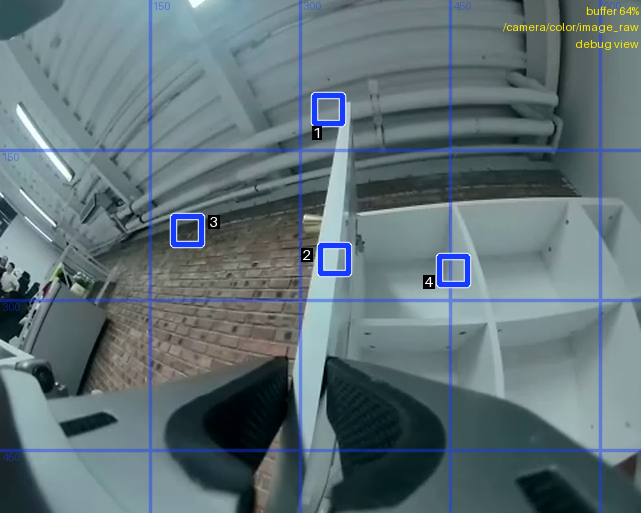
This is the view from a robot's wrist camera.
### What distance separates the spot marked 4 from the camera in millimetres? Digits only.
507

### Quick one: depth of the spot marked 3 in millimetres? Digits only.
1578

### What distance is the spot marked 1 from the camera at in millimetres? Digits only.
1131

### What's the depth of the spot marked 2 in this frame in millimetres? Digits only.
131

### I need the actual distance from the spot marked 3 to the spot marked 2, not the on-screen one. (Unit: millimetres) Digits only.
1889

